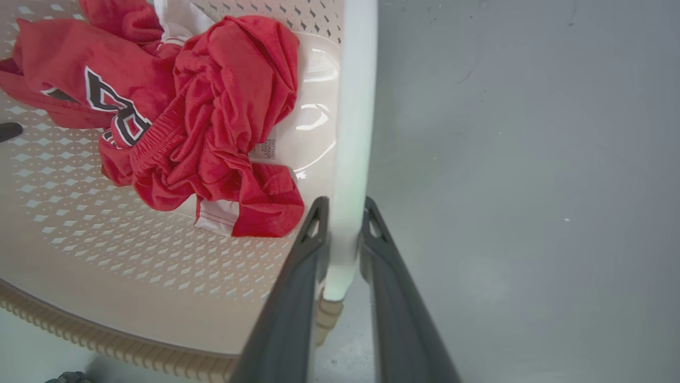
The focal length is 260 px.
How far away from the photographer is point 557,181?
0.23m

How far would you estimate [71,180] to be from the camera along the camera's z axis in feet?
0.77

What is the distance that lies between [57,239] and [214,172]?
14.2 cm

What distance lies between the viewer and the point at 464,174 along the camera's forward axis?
0.811 ft

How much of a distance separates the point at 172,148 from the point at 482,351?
360mm

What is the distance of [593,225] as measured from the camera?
23.1 centimetres

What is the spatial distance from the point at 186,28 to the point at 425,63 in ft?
0.73

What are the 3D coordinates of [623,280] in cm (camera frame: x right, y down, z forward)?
(27.4, 8.9, 23.1)

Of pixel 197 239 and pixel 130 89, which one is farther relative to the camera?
pixel 197 239

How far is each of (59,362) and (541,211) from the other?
2.321 feet

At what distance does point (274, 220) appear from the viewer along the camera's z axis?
26.3cm

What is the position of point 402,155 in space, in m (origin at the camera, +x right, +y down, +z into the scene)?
(0.064, -0.032, 0.256)

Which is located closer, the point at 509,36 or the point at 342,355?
the point at 509,36

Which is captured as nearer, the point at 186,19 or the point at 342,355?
the point at 186,19

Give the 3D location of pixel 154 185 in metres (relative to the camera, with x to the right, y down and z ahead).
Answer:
(-0.158, -0.002, 0.222)

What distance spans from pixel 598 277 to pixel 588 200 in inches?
3.05

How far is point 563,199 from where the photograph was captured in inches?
9.18

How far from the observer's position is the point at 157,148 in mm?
205

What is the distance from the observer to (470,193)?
24.9 cm

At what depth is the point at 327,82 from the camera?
0.826ft

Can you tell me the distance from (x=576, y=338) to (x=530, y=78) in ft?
0.85
